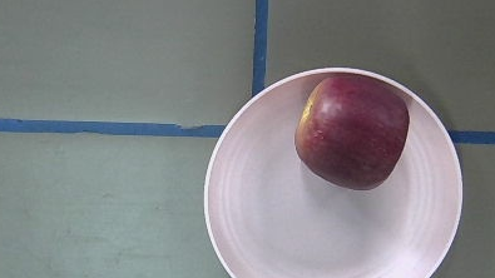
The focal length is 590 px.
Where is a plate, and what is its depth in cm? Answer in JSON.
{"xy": [321, 252], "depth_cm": 47.8}
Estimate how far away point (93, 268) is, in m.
0.490
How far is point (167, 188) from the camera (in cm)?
47.8
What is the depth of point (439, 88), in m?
0.461
